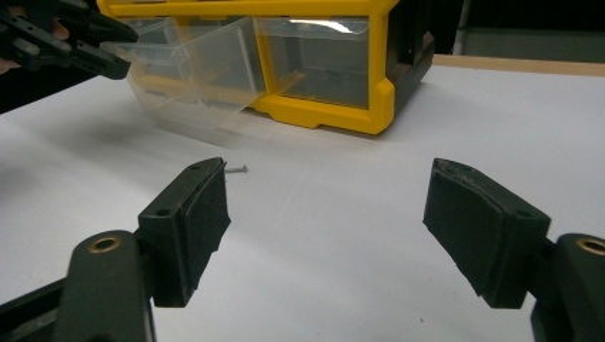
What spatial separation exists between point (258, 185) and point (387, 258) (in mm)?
120

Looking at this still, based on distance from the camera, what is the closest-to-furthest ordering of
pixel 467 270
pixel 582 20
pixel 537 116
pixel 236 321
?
pixel 467 270
pixel 236 321
pixel 537 116
pixel 582 20

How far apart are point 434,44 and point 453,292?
285mm

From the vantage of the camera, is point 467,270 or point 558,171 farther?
point 558,171

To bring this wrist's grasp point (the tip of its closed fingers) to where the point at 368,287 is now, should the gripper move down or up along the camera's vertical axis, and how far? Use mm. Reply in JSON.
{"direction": "down", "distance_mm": 60}

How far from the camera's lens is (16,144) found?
0.378 metres

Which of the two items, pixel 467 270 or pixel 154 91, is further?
pixel 154 91

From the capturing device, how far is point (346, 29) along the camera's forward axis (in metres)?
0.240

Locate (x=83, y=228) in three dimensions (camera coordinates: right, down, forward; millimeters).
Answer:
(-175, 47, 246)

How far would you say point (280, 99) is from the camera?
13.00 inches

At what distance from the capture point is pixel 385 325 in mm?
159

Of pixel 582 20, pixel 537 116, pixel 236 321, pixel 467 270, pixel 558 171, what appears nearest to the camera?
pixel 467 270

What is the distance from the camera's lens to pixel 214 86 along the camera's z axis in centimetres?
27.9

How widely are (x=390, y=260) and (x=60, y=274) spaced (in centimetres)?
22.2

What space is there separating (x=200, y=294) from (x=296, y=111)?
0.196 meters

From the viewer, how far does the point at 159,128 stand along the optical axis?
366 mm

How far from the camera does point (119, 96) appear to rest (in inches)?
18.35

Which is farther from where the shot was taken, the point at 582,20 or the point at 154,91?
the point at 582,20

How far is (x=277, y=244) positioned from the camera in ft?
0.688

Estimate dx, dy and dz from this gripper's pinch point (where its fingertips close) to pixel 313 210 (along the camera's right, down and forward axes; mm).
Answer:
(-1, 23, 118)

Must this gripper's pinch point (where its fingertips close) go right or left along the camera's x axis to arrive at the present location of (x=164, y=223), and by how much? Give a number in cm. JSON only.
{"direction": "left", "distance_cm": 3.9}

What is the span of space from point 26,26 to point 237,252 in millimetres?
235

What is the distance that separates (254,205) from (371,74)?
14.1cm

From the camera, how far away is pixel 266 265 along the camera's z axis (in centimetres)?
19.7

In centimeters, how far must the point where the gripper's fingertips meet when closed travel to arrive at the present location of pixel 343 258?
9.6

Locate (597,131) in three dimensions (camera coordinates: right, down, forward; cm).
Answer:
(24.7, -3.3, 25.8)

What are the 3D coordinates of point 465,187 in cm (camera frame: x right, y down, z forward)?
(4.5, 0.5, 8.4)
